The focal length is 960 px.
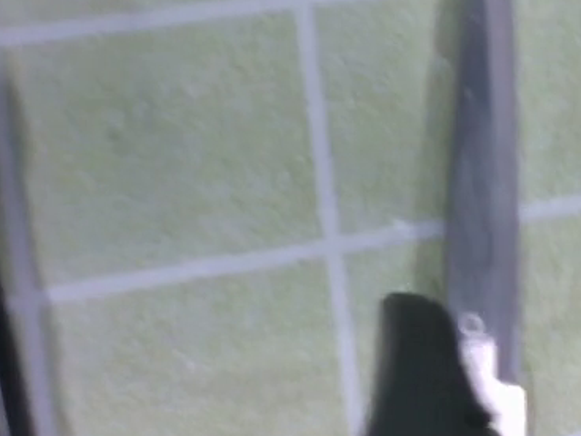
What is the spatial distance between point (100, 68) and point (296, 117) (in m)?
0.032

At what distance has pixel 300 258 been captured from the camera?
0.514 feet

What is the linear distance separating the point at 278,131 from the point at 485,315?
47 mm

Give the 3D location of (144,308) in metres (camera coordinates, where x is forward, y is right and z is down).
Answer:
(0.153, -0.023, 0.014)

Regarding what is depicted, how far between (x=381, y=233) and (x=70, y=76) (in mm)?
56

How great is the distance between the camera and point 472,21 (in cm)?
15.9

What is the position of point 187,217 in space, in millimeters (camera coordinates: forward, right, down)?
(152, -17, 0)

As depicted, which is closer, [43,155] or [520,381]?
[43,155]

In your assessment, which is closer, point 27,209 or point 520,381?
point 27,209

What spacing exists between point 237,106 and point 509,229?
50mm

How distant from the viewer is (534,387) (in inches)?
6.63

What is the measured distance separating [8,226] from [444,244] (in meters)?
0.071

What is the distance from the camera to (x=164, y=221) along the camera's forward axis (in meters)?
0.152

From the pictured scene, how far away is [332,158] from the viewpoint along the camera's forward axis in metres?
0.156

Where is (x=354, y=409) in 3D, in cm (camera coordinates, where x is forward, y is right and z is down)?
(16.1, 1.1, 3.2)

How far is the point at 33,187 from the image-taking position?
0.147 metres

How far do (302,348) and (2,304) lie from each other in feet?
0.159

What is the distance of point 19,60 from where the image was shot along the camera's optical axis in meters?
0.145

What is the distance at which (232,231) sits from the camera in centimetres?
15.4

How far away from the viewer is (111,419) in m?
0.153
